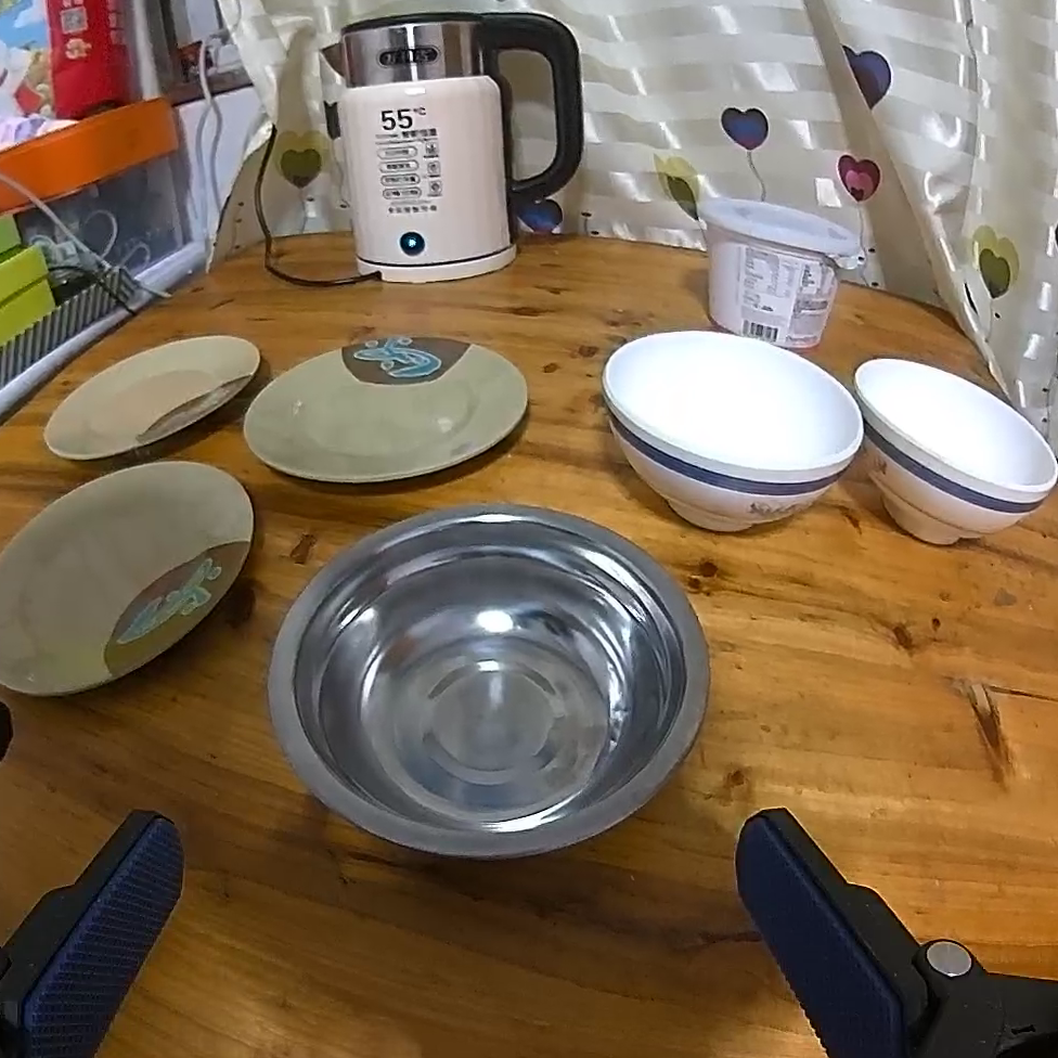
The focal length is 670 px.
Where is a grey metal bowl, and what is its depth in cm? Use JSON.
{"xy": [495, 676], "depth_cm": 23.3}
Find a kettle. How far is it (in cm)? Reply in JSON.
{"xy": [423, 114], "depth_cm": 39.8}
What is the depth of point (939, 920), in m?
0.154
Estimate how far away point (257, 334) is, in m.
0.459
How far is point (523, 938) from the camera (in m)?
0.172
